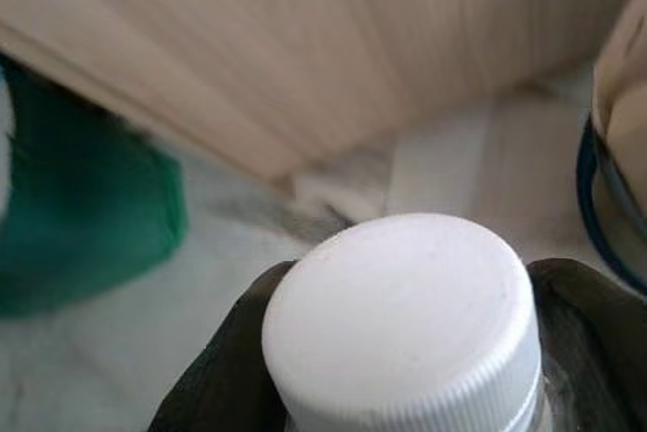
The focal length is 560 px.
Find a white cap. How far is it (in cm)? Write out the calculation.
Pixel: (400, 334)
Edges: (269, 371), (538, 346)
Apparent size = √((538 - 269)² + (371 - 346)²) = 270 px
Real size ≈ 3.1 cm
Distance = focal length · real size / apparent size = 560 · 3.1 / 270 = 6.4 cm
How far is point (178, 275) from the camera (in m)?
0.856
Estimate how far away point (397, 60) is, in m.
0.546
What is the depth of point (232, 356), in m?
0.066
